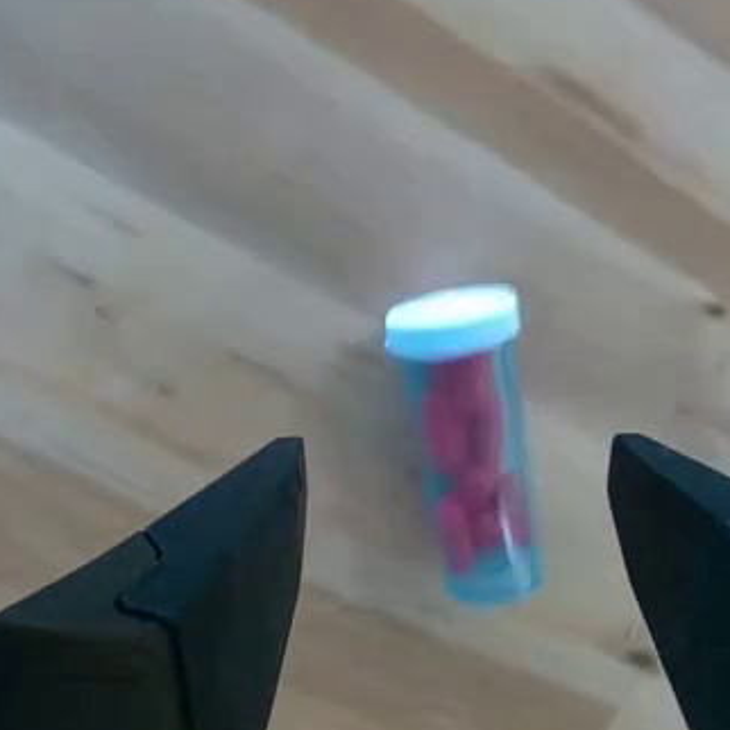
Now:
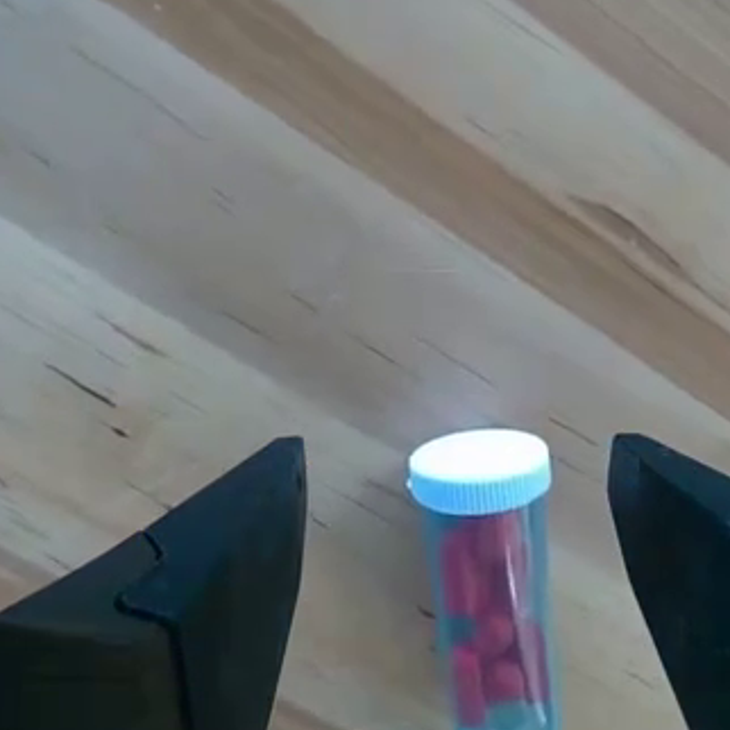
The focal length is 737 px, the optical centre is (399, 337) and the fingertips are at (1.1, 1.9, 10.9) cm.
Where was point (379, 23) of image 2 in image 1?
out of view
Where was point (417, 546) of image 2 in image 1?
[398, 405]
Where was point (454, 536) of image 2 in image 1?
[432, 396]
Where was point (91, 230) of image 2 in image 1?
[65, 115]
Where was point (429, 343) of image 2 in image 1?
[400, 209]
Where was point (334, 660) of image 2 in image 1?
[325, 528]
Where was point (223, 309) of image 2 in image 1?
[198, 186]
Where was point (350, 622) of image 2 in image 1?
[337, 488]
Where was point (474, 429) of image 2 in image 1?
[447, 288]
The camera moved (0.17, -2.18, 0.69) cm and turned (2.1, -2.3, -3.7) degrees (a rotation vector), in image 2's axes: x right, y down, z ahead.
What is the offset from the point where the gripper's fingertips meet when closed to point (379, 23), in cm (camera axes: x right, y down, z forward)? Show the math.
Same point in image 1: out of view, so can't triangulate
Estimated depth ≈ 14.1 cm
Right of the camera = (x − centre x) × depth / focal length = (379 − 399) × 14.1 / 737 = -0.4 cm
Down from the camera = (y − centre y) × depth / focal length = (23 − 337) × 14.1 / 737 = -6.0 cm
Offset = (right, down, depth) − fingertips = (-0.4, -6.0, 14.1) − (1.1, 1.9, 10.9) = (-1.5, -7.9, 3.2) cm
Between the fingers? no
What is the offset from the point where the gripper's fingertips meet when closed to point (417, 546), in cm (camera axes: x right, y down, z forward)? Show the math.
Same point in image 1: (398, 405)
Lens distortion: small
Corrected for the turn = (398, 405) rotated by (-2.1, 2.3, 3.7) degrees = (422, 433)
Shift in y = 433 − 546 = -113 px
Pixels from centre = 433 − 337 = 96 px
Depth = (focal length × move down − pixels from centre × move ahead) / shift = (737 × (-2.18) − 96 × 0.69) / (-113) = (-1606.66 − 66.24) / (-113) = -1672.9 / (-113) = 14.8 cm
Right of the camera = (x − centre x) × depth / focal length = (417 − 399) × 14.8 / 737 = 0.4 cm
Down from the camera = (y − centre y) × depth / focal length = (546 − 337) × 14.8 / 737 = 4.2 cm
Offset = (right, down, depth) − fingertips = (0.4, 4.2, 14.8) − (1.1, 1.9, 10.9) = (-0.7, 2.3, 3.9) cm
Between the fingers? no
